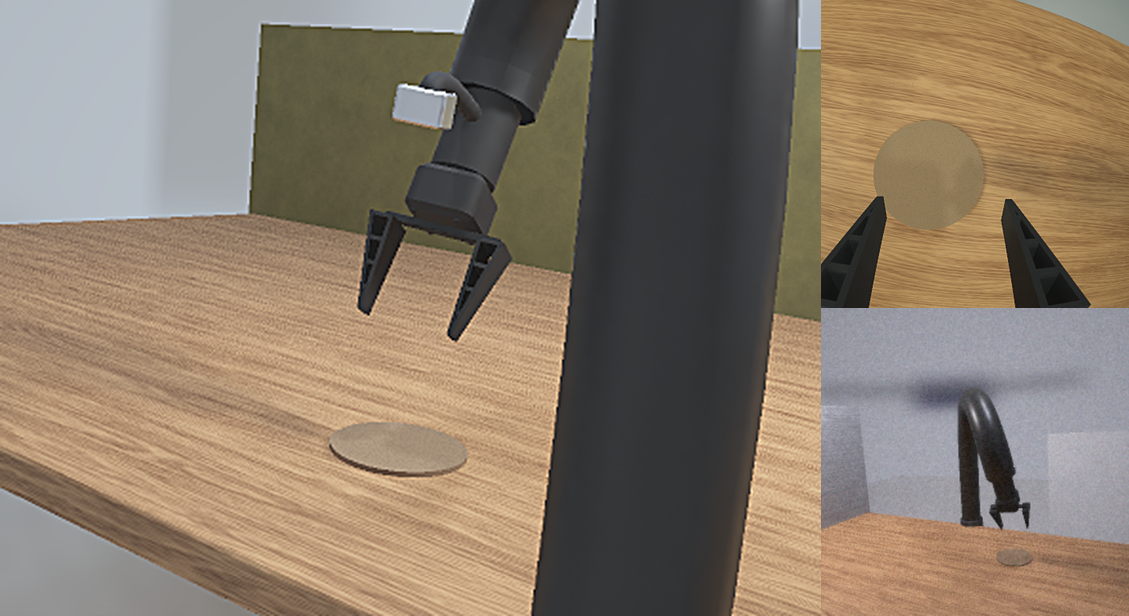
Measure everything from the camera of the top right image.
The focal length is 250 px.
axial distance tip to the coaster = 0.083 m
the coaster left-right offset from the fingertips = 0.015 m to the left
